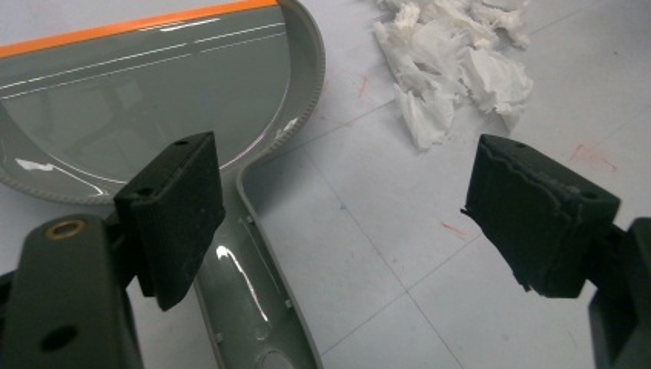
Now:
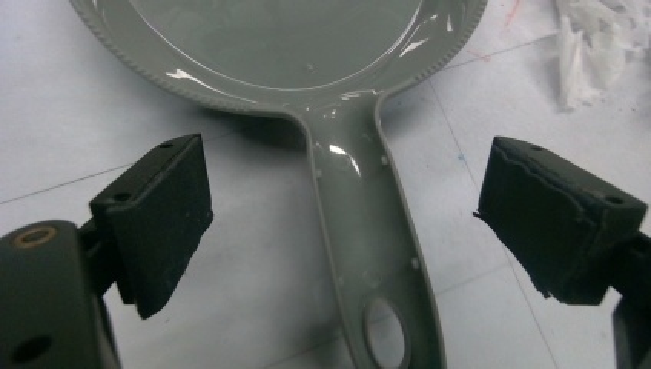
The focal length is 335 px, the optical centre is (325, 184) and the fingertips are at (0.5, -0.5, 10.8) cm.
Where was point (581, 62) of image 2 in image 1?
[420, 113]
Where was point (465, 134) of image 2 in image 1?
[344, 187]
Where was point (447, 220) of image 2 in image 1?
[341, 265]
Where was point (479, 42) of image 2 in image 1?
[340, 113]
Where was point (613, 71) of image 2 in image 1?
[446, 115]
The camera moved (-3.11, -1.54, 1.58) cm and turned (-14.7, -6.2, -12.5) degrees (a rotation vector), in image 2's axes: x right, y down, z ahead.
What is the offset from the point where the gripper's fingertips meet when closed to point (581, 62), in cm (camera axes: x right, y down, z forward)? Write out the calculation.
Match in image 1: (420, 113)
Lens distortion: small
With the camera's turn undone = (420, 113) rotated by (14.7, 6.2, 12.5) degrees = (496, 42)
Disparity in x = 496 - 581 = -85 px
Pixels from centre = 496 - 325 = 171 px
Depth = (focal length * move right - pixels from centre * move ahead) / disparity = (335 * (-3.11) - 171 * 1.58) / (-85) = (-1041.85 - 270.18) / (-85) = -1312.03 / (-85) = 15.4 cm
Right of the camera: about 11.9 cm
Down from the camera: about -5.7 cm
From the fingertips = (right, down, depth) - fingertips = (11.9, -5.7, 15.4) - (0.5, -0.5, 10.8) = (11.4, -5.2, 4.6) cm
Between the fingers? no
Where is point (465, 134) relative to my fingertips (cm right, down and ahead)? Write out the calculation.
Match in image 1: (344, 187)
Lens distortion: small
With the camera's turn undone = (344, 187) rotated by (14.7, 6.2, 12.5) degrees = (390, 108)
Disparity in x = 390 - 465 = -75 px
Pixels from centre = 390 - 325 = 65 px
Depth = (focal length * move right - pixels from centre * move ahead) / disparity = (335 * (-3.11) - 65 * 1.58) / (-75) = (-1041.85 - 102.7) / (-75) = -1144.55 / (-75) = 15.3 cm
Right of the camera = (x - centre x) * depth / focal length = (465 - 325) * 15.3 / 335 = 6.4 cm
Down from the camera = (y - centre y) * depth / focal length = (134 - 184) * 15.3 / 335 = -2.3 cm
From the fingertips = (right, down, depth) - fingertips = (6.4, -2.3, 15.3) - (0.5, -0.5, 10.8) = (5.9, -1.8, 4.5) cm
Between the fingers? no
